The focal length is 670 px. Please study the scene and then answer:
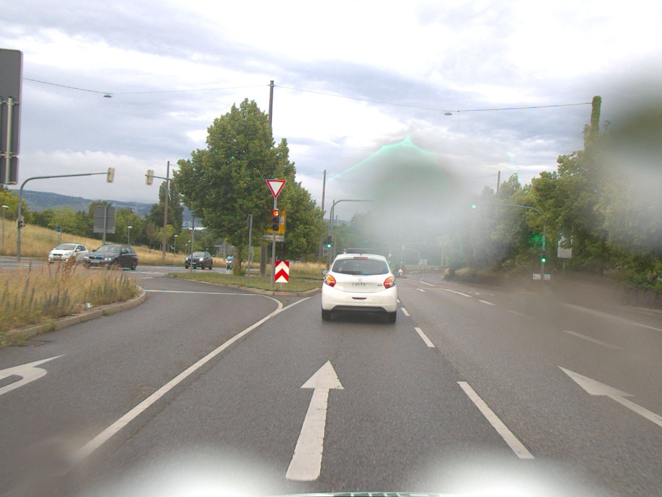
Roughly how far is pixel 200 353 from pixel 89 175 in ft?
136

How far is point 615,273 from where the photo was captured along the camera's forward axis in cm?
3303

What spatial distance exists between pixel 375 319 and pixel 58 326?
697 cm

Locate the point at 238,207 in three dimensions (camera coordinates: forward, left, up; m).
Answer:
(36.85, 5.08, 2.13)

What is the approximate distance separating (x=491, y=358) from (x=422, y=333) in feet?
10.2

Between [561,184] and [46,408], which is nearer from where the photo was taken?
[46,408]

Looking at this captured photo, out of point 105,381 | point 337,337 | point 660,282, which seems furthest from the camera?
point 660,282

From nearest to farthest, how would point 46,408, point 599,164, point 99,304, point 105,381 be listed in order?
1. point 46,408
2. point 105,381
3. point 99,304
4. point 599,164

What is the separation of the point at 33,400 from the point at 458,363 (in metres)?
5.41

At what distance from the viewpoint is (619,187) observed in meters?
34.7

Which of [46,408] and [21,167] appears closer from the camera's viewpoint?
[46,408]

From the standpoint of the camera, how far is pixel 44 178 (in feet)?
157

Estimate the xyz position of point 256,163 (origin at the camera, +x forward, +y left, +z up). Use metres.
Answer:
(37.66, 4.18, 4.55)

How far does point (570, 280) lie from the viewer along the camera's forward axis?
40708mm

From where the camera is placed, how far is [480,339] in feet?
39.8

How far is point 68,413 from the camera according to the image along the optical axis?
6175 mm

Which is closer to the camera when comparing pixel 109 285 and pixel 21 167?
pixel 21 167

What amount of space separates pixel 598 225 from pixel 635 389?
107 ft

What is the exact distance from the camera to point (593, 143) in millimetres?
37132

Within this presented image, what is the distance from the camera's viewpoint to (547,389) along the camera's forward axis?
7.58m

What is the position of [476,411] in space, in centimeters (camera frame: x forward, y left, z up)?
(650, -143, -152)

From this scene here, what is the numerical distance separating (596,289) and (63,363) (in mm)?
30861

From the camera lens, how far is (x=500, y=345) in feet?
37.3
